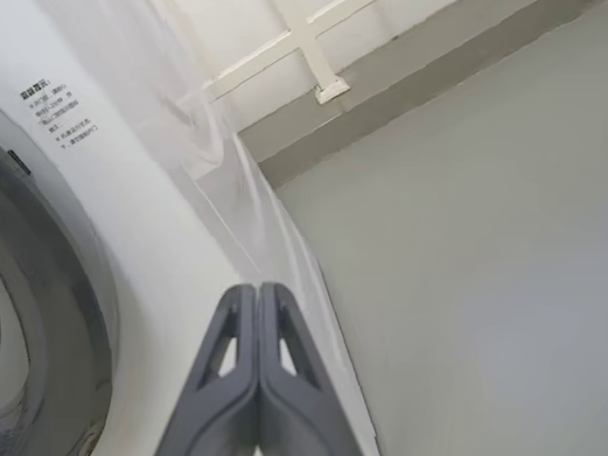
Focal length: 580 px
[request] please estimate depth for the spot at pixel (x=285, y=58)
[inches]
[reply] About 46.8 inches.
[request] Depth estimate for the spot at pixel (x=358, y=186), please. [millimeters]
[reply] It's roughly 1033 millimeters from the lens.
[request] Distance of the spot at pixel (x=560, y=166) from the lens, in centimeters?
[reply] Somewhere near 81.1 centimeters.
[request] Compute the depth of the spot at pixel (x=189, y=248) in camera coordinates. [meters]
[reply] Approximately 0.409 meters.
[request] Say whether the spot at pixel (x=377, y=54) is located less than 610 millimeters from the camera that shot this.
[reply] Nope.
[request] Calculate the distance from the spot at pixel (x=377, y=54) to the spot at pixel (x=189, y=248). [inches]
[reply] About 38.1 inches apart.
